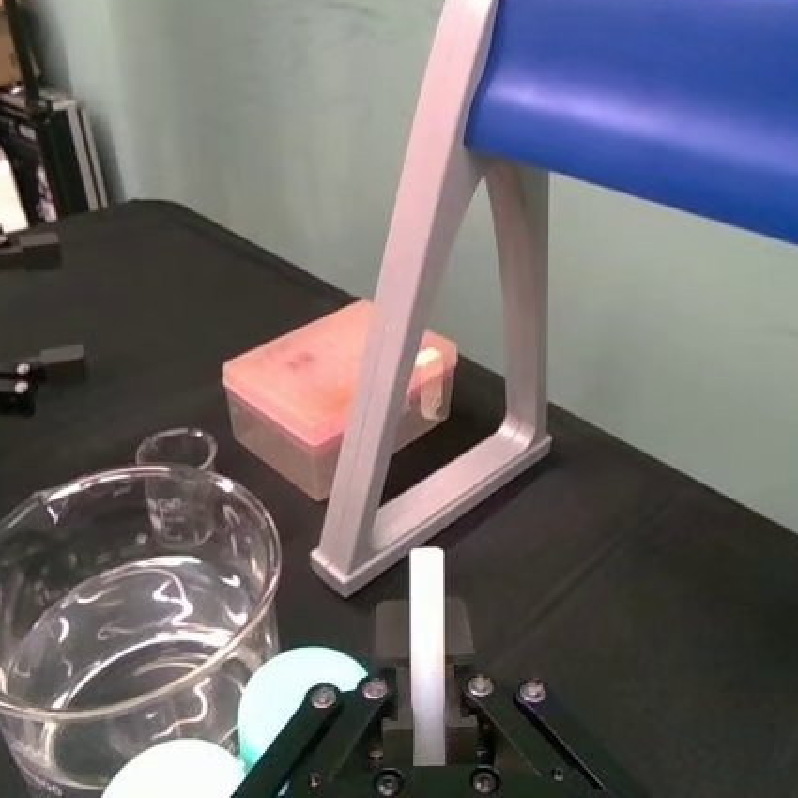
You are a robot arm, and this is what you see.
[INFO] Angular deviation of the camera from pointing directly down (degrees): 54
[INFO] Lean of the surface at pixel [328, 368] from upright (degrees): 89
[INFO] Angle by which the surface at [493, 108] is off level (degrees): 72
